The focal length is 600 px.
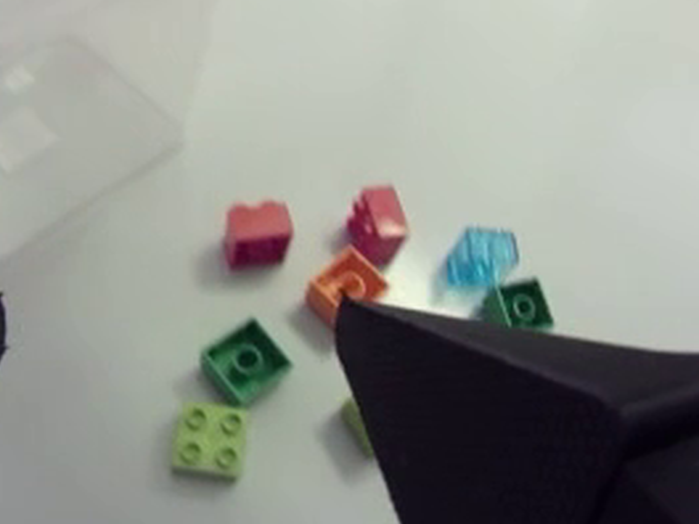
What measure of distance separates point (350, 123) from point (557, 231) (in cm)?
16.0

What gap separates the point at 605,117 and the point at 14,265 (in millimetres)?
453

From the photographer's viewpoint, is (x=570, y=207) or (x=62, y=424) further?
(x=570, y=207)

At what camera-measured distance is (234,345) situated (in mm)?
291

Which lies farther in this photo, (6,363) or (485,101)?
(485,101)

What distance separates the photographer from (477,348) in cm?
7.6

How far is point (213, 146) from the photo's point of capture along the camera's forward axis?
35.8 cm

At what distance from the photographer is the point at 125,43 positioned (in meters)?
0.237

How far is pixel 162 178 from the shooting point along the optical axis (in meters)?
0.339

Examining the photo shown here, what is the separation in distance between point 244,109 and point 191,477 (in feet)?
0.763

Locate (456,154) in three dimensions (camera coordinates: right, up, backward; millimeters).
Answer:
(75, 70, -403)

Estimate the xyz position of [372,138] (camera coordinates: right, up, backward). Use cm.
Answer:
(1.6, 8.0, -39.2)

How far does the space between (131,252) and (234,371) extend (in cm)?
9.2

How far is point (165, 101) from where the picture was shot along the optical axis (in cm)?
30.3

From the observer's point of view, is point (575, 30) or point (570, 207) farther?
point (575, 30)

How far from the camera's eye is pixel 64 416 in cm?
26.0

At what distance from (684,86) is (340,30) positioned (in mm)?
371

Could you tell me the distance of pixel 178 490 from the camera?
0.852 feet

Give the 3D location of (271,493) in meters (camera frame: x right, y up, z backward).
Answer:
(-0.031, -0.111, -0.271)

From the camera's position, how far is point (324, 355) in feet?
1.022

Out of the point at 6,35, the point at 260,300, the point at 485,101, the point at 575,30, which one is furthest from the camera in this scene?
the point at 575,30

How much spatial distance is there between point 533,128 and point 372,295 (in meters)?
0.207

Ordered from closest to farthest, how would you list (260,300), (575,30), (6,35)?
(6,35)
(260,300)
(575,30)
